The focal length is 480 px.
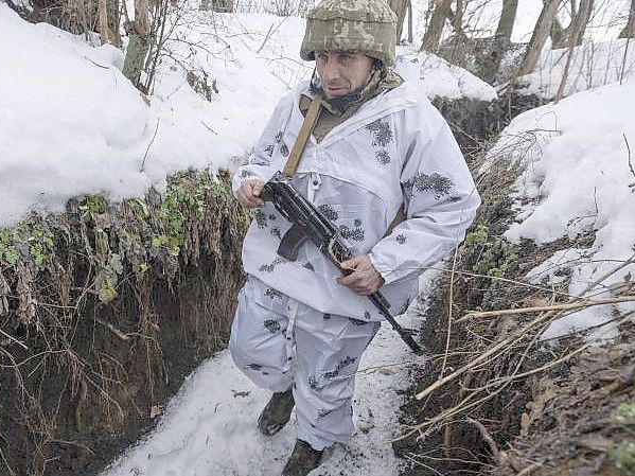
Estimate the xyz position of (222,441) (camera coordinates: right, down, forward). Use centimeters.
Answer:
(-56, 119, 279)

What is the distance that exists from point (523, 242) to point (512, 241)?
62mm

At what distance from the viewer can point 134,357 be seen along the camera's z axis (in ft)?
8.88

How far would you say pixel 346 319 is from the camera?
2139 millimetres

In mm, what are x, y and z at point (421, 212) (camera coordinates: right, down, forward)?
(417, -103, 1990)

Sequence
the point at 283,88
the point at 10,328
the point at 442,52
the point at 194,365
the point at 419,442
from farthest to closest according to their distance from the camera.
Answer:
1. the point at 442,52
2. the point at 283,88
3. the point at 194,365
4. the point at 419,442
5. the point at 10,328

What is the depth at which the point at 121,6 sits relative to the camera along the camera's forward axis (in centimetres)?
327

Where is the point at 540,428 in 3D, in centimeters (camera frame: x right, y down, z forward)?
(61, 53, 139)

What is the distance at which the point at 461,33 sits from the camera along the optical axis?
9461mm

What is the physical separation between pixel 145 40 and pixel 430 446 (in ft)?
9.63

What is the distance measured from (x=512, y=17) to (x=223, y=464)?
1093 centimetres

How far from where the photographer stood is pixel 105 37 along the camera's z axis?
10.3 ft

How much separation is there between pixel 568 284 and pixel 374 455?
147 cm

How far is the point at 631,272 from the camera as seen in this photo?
167 cm

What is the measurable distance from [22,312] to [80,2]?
2.04 meters

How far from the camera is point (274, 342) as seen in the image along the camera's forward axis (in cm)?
226

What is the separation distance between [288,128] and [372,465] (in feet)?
6.14

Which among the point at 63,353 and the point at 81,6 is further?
the point at 81,6

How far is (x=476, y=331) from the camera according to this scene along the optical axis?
7.30 ft

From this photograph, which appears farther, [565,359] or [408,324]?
[408,324]

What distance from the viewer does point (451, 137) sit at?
1.99m

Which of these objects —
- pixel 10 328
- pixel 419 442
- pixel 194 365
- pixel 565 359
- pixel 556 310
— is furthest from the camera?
pixel 194 365

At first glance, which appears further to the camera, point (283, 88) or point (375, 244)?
point (283, 88)
